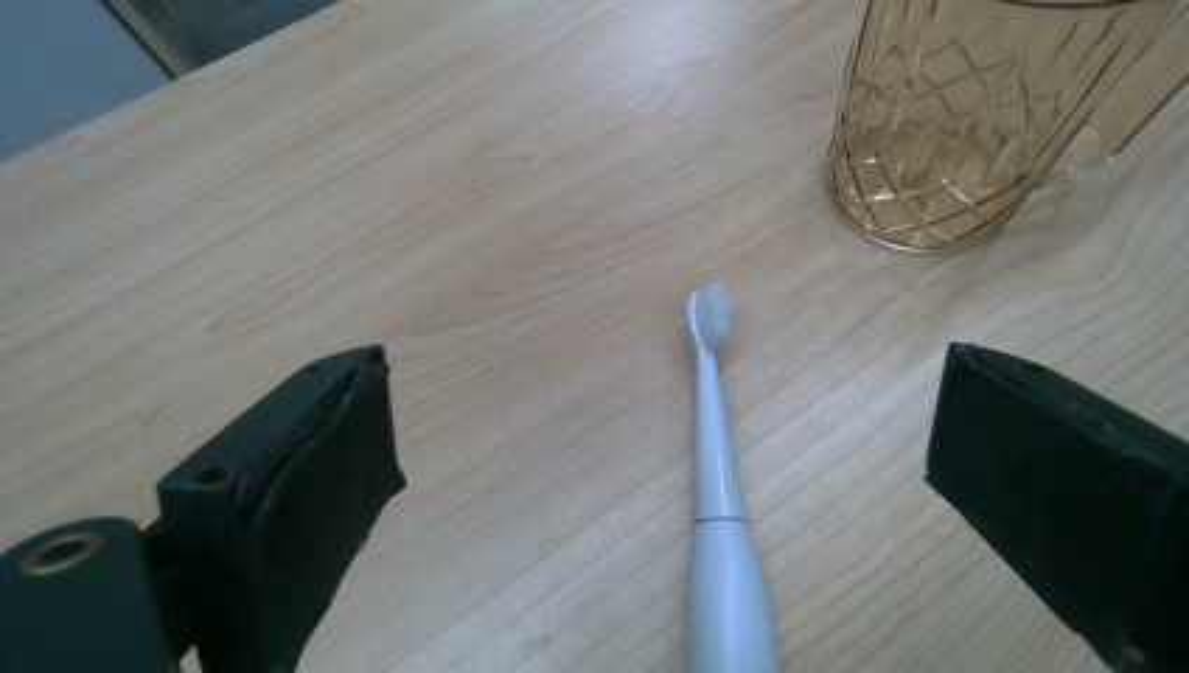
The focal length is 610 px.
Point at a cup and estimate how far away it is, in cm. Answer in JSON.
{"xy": [985, 119], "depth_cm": 17.7}
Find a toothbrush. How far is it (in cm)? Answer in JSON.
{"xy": [722, 506], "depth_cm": 17.7}
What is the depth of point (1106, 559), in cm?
6.7
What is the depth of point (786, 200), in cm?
24.8
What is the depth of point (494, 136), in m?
0.288
